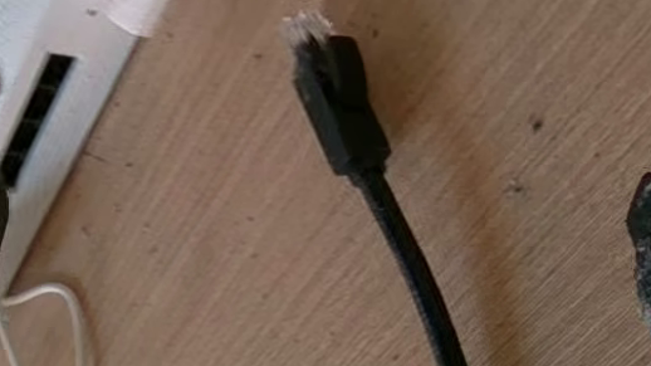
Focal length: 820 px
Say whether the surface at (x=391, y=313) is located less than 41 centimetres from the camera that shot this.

Yep

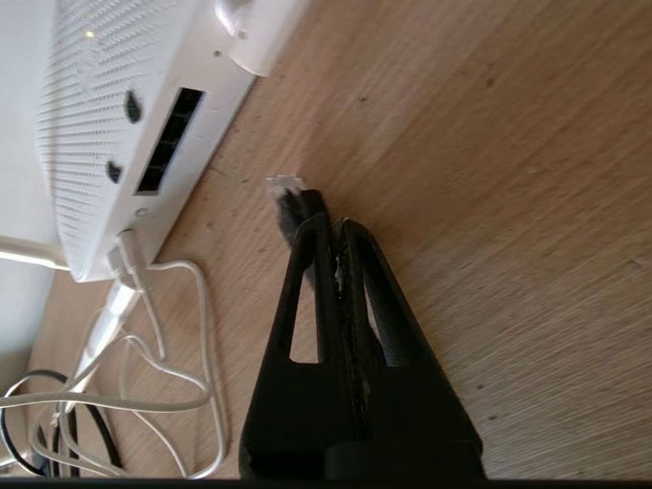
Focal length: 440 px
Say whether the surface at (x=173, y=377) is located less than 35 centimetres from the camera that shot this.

Yep

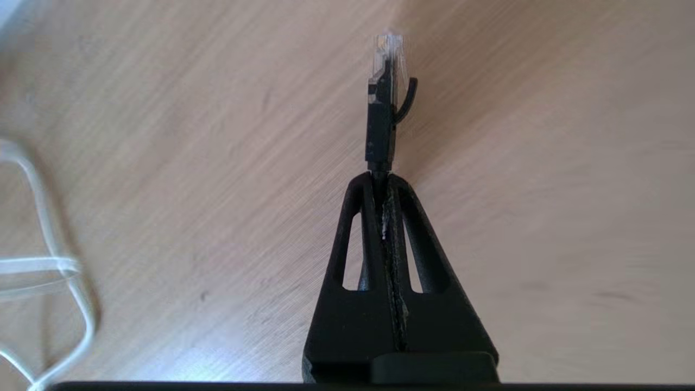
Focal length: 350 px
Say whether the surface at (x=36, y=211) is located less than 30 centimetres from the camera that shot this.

Yep

